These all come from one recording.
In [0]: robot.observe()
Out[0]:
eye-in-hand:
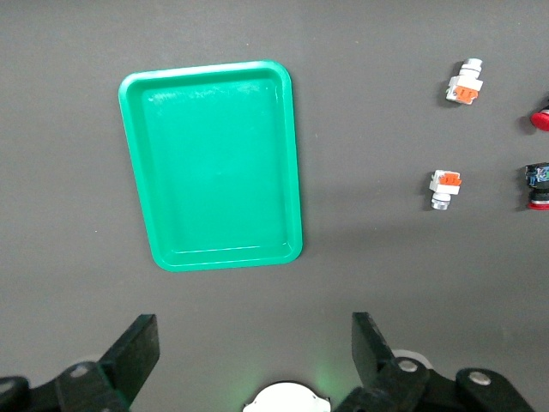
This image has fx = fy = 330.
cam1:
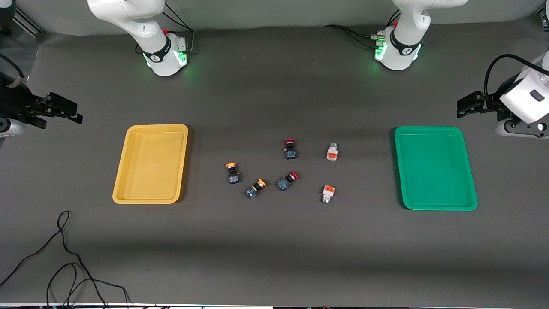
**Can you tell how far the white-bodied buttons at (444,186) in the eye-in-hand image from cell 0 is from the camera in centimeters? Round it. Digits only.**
54

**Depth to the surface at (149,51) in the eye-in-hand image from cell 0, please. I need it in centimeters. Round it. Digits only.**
51

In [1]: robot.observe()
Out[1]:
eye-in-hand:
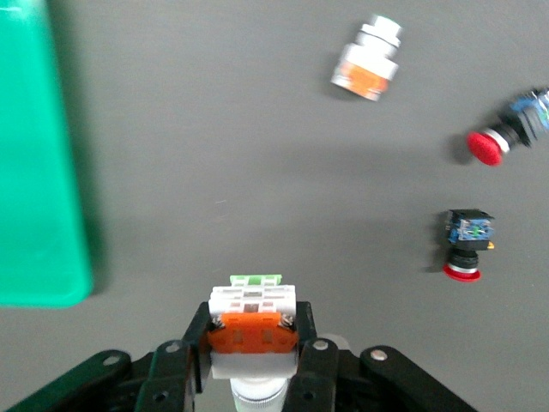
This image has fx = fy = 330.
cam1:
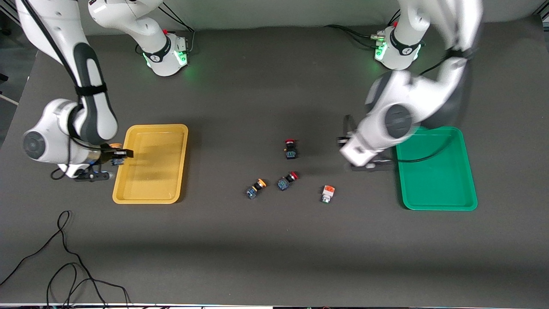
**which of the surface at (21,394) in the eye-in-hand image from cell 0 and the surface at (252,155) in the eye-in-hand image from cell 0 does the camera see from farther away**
surface at (252,155) in the eye-in-hand image from cell 0

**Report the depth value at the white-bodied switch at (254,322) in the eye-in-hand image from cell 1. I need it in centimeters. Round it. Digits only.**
13

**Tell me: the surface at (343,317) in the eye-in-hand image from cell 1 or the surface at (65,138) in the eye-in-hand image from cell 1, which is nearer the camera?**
surface at (65,138) in the eye-in-hand image from cell 1

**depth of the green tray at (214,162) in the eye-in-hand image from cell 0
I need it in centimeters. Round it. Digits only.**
56

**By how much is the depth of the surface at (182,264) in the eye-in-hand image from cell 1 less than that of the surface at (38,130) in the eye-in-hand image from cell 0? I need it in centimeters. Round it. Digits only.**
16

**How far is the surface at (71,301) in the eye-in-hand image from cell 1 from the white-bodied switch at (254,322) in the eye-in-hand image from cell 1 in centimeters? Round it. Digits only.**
33

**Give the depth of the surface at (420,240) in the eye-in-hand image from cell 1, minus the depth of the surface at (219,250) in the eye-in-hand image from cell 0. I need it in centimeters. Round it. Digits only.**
-23

